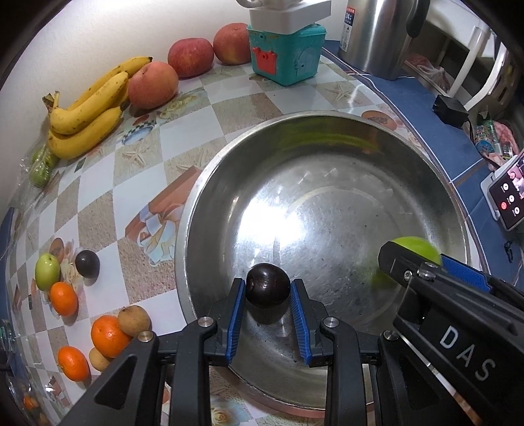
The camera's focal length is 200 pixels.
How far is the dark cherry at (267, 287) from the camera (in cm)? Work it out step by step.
Physical span ≈ 2.8 cm
Endpoints: (267, 308), (269, 263)
Span in pixels = √((269 - 267)² + (308 - 263)²) = 45 px
Depth = focal length × physical span / span in pixels = 200 × 2.8 / 45 = 12.4 cm
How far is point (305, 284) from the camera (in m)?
0.141
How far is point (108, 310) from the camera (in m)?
0.136
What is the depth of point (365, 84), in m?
0.218
